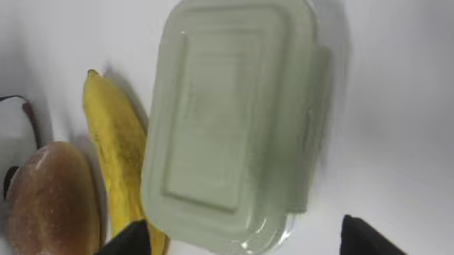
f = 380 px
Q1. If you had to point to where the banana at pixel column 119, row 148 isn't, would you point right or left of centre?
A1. Right

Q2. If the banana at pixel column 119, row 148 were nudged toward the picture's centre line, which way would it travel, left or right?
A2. Right

